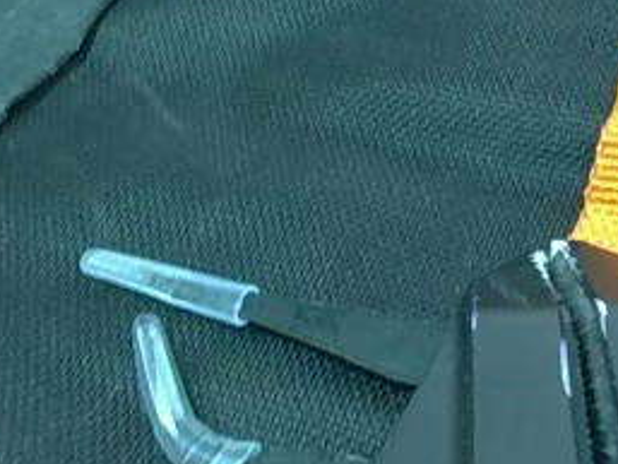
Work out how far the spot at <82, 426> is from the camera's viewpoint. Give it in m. 0.108 meters.
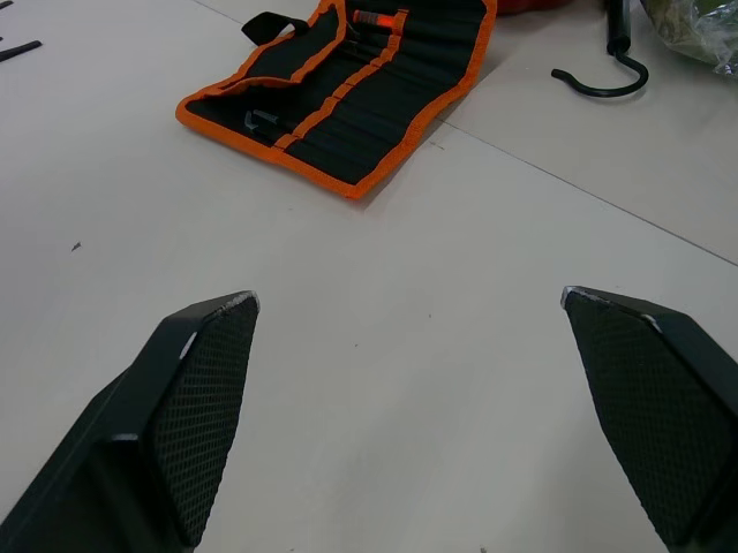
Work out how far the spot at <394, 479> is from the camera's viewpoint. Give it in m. 0.164 meters.
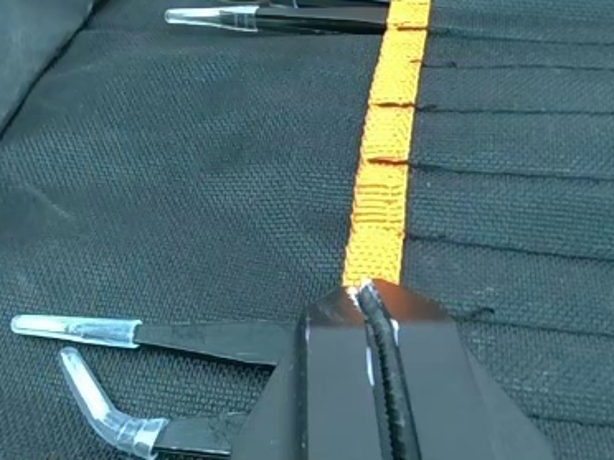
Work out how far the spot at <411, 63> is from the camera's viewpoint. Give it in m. 0.150 meters.
